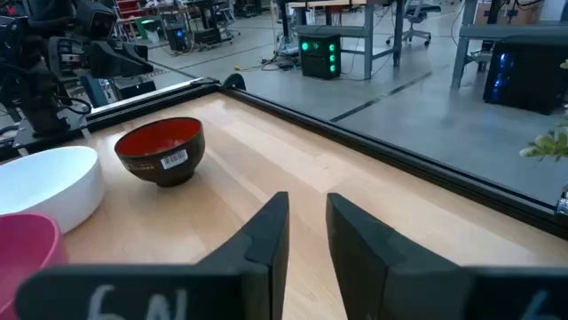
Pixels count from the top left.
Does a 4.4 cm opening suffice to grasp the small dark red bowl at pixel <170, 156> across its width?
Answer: no
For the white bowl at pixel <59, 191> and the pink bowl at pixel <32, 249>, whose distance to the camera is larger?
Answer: Looks like the white bowl.
